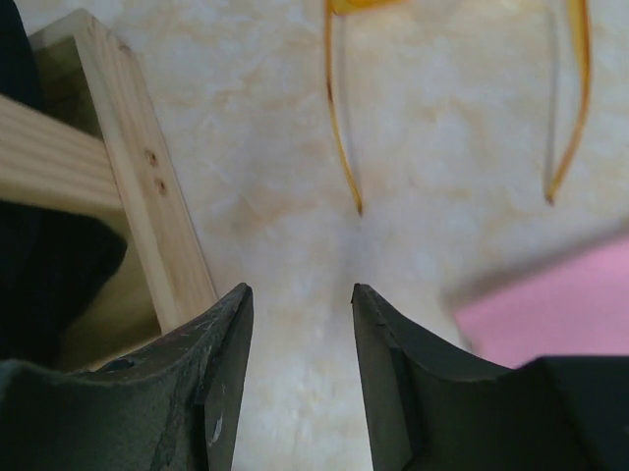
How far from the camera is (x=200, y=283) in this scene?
25.1cm

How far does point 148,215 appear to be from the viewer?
0.748 feet

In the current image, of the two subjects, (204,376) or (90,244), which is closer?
(204,376)

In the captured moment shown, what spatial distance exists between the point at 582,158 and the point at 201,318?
0.808 feet

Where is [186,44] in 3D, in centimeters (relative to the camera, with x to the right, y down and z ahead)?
(-9.8, -14.8, 29.1)

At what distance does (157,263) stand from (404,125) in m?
0.179

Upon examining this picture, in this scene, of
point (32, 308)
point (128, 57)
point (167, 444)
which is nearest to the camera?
point (167, 444)

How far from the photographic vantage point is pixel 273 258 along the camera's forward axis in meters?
0.265

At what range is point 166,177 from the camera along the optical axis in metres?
0.266

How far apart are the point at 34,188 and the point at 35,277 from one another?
0.097 metres

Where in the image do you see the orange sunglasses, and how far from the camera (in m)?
[342, 147], 0.263 m

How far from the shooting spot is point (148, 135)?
26.6 cm

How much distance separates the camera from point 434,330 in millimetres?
242

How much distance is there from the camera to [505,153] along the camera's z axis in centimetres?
24.4

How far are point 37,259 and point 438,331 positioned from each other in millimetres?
258

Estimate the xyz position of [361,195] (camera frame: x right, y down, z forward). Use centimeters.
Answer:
(3.1, -2.9, 25.8)

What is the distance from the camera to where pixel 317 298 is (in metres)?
0.258

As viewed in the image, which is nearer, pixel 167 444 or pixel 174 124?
pixel 167 444
